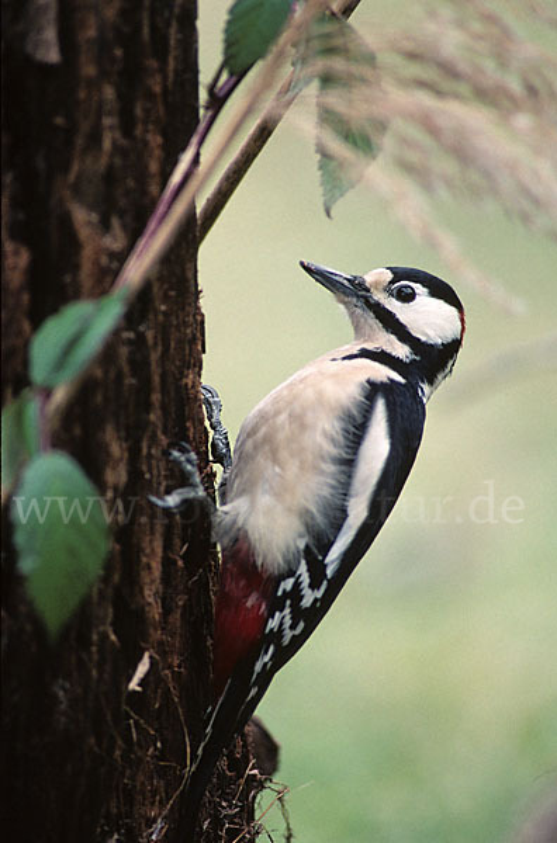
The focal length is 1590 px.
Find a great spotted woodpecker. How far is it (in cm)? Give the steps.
Pixel: (318, 482)
Endpoints: (191, 832), (415, 271)
Size in pixels = sqrt((415 - 191)**2 + (832 - 271)**2) = 604 px
Physical size ~ 22.4 cm
Distance = focal length * physical size / size in pixels = 1590 * 22.4 / 604 = 59.0 cm
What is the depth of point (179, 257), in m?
0.484
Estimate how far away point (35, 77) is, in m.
0.445
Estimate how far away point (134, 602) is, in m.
0.484
